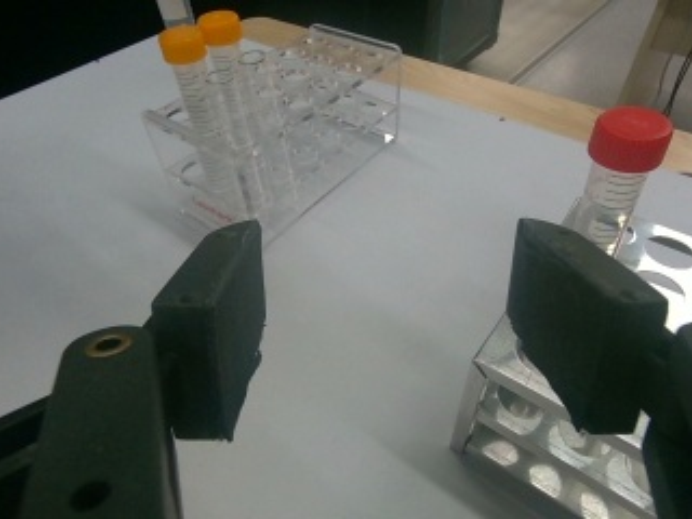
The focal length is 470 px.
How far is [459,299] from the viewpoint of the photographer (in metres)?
0.26

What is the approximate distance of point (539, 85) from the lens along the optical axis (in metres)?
1.84

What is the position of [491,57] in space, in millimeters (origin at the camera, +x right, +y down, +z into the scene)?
(636, -881, 2027)

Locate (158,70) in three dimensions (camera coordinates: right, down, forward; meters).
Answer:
(-0.190, -0.193, 0.479)

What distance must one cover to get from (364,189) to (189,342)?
26.9 centimetres

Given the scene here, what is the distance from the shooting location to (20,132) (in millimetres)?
404

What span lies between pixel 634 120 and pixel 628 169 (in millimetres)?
15

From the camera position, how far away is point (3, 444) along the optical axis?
6.3 cm

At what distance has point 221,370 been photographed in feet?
0.24

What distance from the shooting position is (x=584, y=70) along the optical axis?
1.93 metres

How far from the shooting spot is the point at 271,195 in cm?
27.9

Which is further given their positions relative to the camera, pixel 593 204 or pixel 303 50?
pixel 303 50

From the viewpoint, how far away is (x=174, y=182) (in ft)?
1.00

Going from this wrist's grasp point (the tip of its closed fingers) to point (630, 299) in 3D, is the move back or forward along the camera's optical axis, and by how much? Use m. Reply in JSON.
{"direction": "back", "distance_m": 0.041}

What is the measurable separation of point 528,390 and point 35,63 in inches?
38.18

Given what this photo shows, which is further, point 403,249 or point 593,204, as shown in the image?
point 403,249

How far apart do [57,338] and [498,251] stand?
255 mm

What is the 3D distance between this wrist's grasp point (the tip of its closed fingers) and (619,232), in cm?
9.5

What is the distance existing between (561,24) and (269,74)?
246.4 cm

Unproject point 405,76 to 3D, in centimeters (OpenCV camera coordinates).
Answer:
(6.2, -19.2, 49.1)

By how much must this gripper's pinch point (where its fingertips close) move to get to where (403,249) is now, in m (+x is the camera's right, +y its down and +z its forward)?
(0.025, -0.012, 0.177)

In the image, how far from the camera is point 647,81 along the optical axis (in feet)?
4.32

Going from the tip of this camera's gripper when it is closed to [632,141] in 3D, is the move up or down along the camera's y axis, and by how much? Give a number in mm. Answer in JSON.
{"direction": "up", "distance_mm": 40}

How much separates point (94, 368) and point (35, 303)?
0.833ft

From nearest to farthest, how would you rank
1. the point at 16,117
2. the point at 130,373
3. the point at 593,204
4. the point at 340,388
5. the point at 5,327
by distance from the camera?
the point at 130,373, the point at 593,204, the point at 340,388, the point at 5,327, the point at 16,117

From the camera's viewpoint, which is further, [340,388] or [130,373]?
[340,388]

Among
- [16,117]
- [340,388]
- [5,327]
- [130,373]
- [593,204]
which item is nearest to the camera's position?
[130,373]
